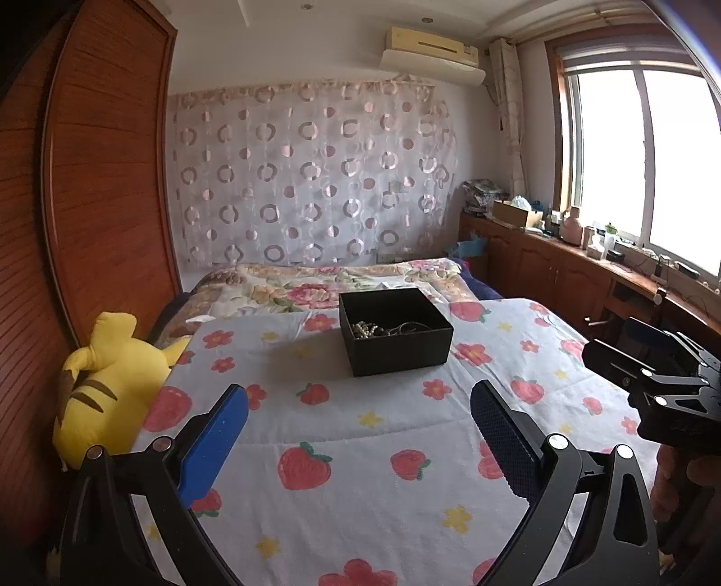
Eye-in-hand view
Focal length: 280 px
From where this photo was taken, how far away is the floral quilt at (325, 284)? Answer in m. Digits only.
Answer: 1.317
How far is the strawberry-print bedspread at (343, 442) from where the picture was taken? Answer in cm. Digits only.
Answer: 24.5
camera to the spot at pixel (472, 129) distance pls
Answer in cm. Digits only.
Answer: 192.5
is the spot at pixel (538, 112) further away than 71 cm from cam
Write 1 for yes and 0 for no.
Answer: 1
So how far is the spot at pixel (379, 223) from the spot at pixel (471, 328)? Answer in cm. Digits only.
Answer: 187.4
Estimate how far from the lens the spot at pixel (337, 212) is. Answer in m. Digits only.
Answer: 2.068
